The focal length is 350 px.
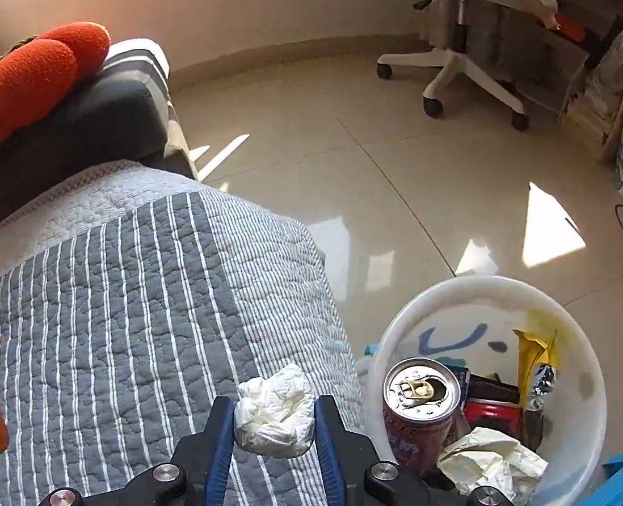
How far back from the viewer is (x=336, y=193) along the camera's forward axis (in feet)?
2.567

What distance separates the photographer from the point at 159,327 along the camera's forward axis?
10.82 inches

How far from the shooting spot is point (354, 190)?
78.8 centimetres

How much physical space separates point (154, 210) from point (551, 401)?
44.3 centimetres

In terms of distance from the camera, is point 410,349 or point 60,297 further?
point 60,297

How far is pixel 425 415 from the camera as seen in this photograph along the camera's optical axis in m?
0.177

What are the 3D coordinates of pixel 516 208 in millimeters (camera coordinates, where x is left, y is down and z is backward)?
(-495, -128, -740)

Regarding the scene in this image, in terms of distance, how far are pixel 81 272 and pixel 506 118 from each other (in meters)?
1.276

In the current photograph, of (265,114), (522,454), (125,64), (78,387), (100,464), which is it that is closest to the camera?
(522,454)

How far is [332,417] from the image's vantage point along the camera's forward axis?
101 millimetres

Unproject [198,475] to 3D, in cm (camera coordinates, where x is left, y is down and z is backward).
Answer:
(2.6, 5.2, -6.7)

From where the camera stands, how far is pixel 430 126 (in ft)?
3.172

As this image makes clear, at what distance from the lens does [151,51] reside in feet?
2.154

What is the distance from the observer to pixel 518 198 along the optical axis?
2.506 ft

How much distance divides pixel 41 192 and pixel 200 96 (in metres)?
0.950

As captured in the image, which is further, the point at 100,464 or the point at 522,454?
the point at 100,464

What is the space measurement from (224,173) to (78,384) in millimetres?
700

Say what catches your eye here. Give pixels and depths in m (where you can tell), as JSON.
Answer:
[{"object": "crumpled white tissue", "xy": [276, 418], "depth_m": 0.108}, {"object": "drink can", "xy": [421, 418], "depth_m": 0.175}, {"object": "white bin", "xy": [580, 350]}, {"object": "office chair", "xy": [461, 16]}]
